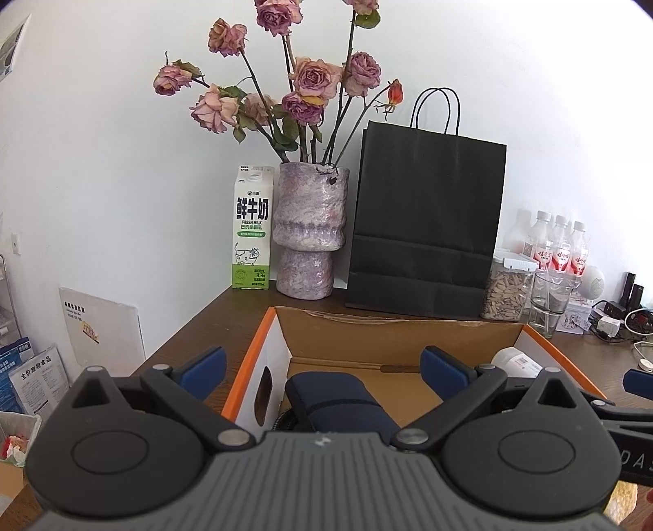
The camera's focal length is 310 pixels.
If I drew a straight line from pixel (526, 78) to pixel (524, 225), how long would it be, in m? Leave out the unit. 0.351
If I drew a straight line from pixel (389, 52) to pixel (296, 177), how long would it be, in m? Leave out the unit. 0.352
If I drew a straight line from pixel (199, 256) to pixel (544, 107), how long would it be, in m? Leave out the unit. 0.896
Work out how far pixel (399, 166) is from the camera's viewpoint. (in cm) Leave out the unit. 48.5
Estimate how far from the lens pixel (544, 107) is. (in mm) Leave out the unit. 484
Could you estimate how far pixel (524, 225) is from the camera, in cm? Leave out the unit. 56.9
